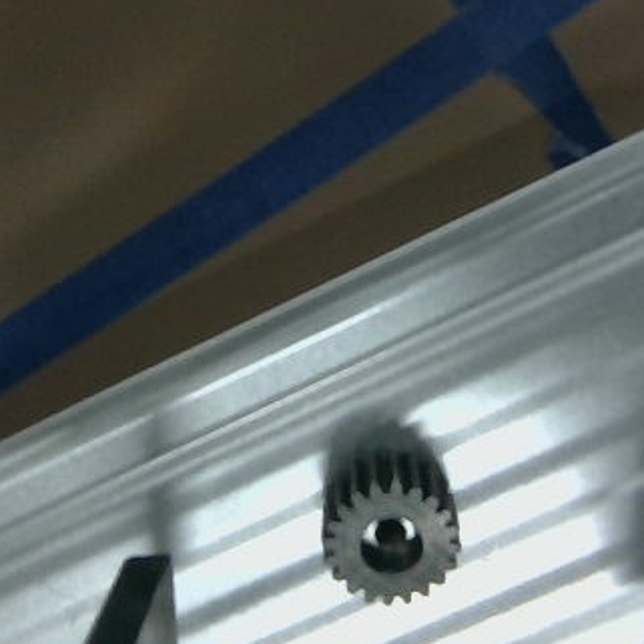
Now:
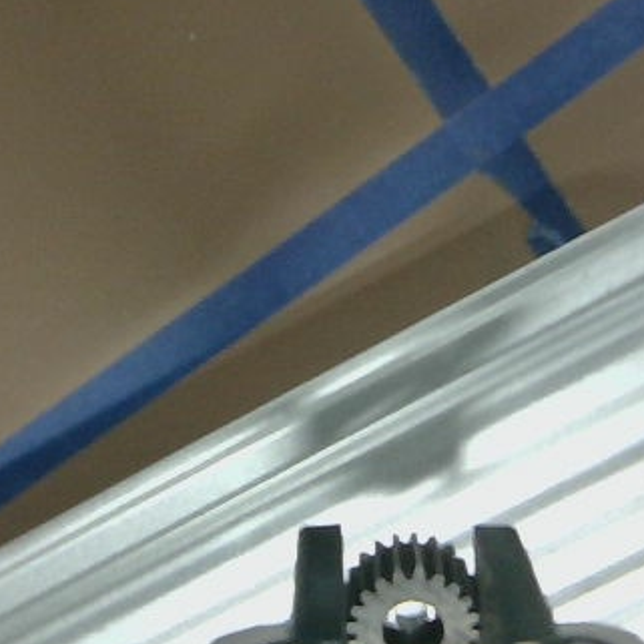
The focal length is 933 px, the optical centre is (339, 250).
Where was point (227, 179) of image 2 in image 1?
[206, 69]
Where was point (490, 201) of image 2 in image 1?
[507, 107]
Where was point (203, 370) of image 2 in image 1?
[171, 290]
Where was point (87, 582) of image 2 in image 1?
[31, 527]
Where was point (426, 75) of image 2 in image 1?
out of view
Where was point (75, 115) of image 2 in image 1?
out of view
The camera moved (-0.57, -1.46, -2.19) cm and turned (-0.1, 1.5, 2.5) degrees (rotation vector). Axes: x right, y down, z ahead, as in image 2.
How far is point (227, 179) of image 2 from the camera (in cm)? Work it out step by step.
Same point in image 1: (206, 69)
Lens distortion: small
Corrected for the turn = (206, 69) rotated by (0.1, -1.5, -2.5) degrees = (173, 73)
Parallax in y = 73 - 179 = -106 px
Pixels from centre = 73 - 250 = -177 px
Depth = (focal length * move down - pixels from centre * move ahead) / parallax = (933 * (-1.46) - (-177) * (-2.19)) / (-106) = (-1362.18 - 387.63) / (-106) = -1749.81 / (-106) = 16.5 cm
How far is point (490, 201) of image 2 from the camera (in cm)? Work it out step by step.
Same point in image 1: (507, 107)
Lens distortion: small
Corrected for the turn = (507, 107) rotated by (0.1, -1.5, -2.5) degrees = (476, 99)
Parallax in y = 99 - 201 = -102 px
Pixels from centre = 99 - 250 = -151 px
Depth = (focal length * move down - pixels from centre * move ahead) / parallax = (933 * (-1.46) - (-151) * (-2.19)) / (-102) = (-1362.18 - 330.69) / (-102) = -1692.87 / (-102) = 16.6 cm
